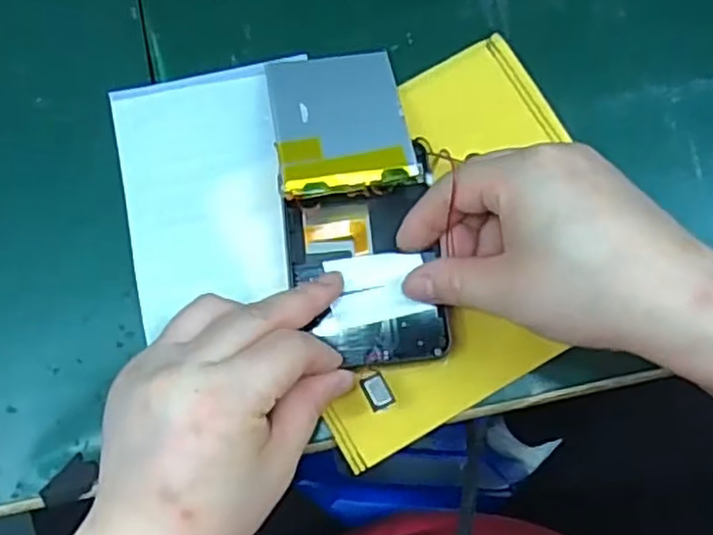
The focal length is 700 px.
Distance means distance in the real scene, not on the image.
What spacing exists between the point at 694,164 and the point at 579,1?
0.104 meters

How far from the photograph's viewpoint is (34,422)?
324 millimetres

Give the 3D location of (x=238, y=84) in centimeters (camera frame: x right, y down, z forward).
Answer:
(-5.9, -9.1, 35.2)

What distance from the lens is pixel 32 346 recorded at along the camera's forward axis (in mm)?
332

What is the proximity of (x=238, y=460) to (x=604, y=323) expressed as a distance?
0.469 ft

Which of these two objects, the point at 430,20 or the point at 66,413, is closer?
the point at 66,413

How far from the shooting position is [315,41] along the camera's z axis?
0.362 metres

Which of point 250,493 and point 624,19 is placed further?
point 624,19

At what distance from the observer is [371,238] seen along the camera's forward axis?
1.105 feet

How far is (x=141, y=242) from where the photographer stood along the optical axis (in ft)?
1.097

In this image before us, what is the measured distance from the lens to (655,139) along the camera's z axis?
35.3 centimetres

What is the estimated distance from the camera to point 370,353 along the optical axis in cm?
31.7

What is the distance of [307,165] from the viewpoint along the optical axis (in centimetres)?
31.8

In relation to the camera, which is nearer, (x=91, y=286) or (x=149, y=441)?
(x=149, y=441)

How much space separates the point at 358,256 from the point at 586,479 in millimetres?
290

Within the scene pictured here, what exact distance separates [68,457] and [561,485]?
356 millimetres

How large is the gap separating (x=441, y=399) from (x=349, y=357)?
0.163 feet

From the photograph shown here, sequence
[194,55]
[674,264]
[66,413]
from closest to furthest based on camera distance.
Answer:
[674,264]
[66,413]
[194,55]

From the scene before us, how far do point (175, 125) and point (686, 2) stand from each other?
0.270 metres

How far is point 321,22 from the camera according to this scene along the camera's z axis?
14.38 inches

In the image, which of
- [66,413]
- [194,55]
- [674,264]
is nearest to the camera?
[674,264]

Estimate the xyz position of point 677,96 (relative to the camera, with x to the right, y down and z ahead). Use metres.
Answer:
(0.162, -0.086, 0.358)

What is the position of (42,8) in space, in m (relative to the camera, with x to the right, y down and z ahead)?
(-0.165, -0.136, 0.369)
